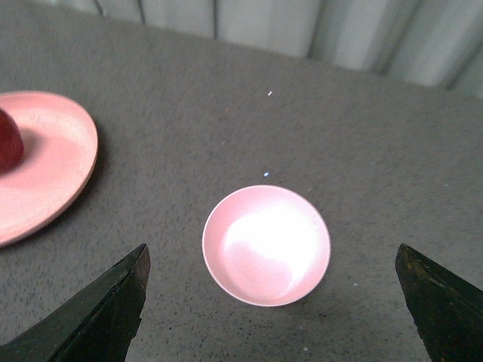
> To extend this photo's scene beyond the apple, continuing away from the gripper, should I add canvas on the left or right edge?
Left.
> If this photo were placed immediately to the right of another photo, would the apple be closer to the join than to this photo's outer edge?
Yes.
